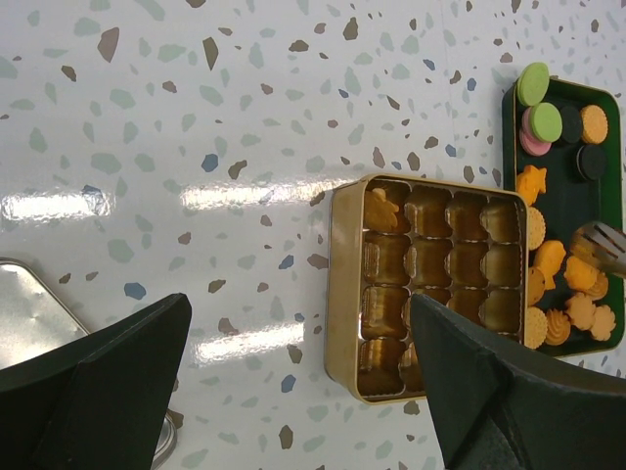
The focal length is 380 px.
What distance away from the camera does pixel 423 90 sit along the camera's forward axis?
0.387 metres

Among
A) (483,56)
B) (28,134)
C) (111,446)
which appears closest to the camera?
(111,446)

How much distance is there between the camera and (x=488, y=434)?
0.273 feet

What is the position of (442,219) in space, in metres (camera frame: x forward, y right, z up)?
(0.344, 0.111, 0.017)

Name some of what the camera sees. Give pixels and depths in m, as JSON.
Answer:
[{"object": "box", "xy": [344, 294], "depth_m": 0.306}]

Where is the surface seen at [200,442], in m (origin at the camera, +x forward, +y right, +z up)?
(0.297, -0.094, -0.160)

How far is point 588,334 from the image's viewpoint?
18.05 inches

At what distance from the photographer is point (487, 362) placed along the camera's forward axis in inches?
3.29

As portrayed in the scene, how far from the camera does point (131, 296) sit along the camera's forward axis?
28.2cm

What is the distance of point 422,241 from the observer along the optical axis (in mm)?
331

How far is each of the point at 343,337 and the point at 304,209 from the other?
11.4 centimetres

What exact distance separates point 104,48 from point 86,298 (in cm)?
18.4

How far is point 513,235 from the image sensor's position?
1.197 feet

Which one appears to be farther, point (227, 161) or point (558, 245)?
point (558, 245)

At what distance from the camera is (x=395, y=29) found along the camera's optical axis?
0.376m

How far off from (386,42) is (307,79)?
0.097 meters

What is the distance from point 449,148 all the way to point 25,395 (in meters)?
0.400

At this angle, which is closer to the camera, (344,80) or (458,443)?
(458,443)
